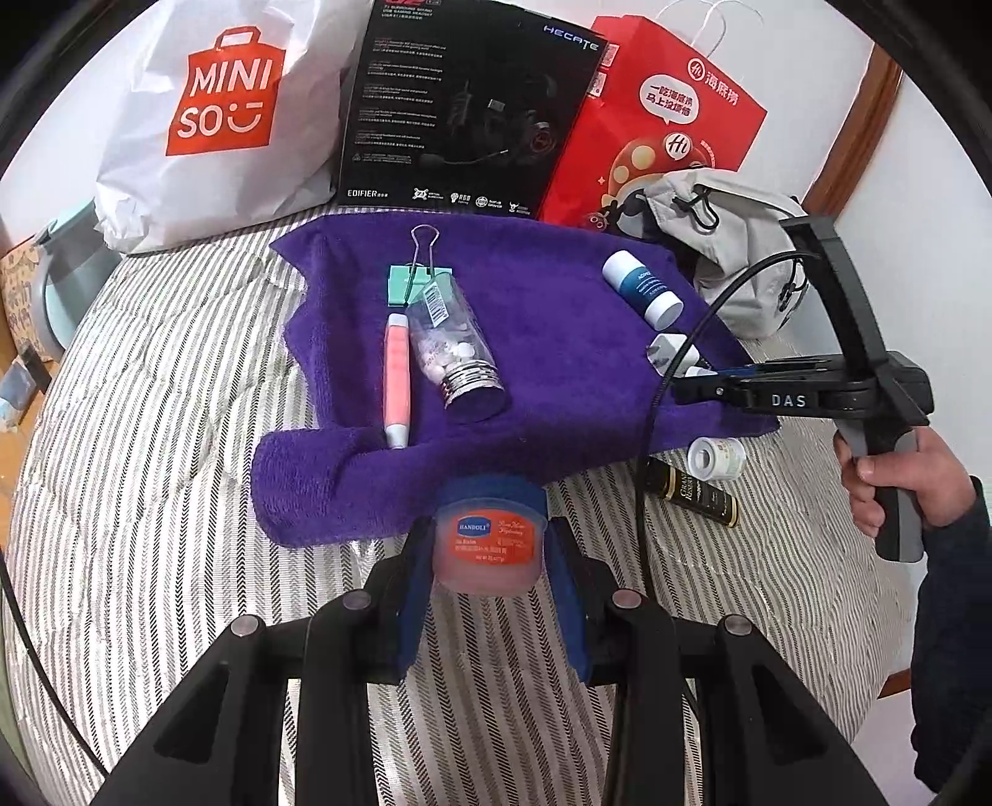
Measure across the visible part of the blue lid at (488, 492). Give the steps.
Physical size ≈ 3.3 cm
Opposite edges: (442, 487), (546, 499)
Size in pixels = √((546 − 442)² + (499 − 487)²) = 105 px
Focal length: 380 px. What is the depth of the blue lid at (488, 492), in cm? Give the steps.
Depth = focal length × physical size ÷ size in pixels = 380 × 3.3 ÷ 105 = 11.9 cm
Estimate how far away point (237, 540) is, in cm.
13.5
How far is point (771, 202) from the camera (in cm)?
24.3
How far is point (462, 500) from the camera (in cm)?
11.3
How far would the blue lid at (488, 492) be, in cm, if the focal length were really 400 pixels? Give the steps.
Depth = focal length × physical size ÷ size in pixels = 400 × 3.3 ÷ 105 = 12.6 cm
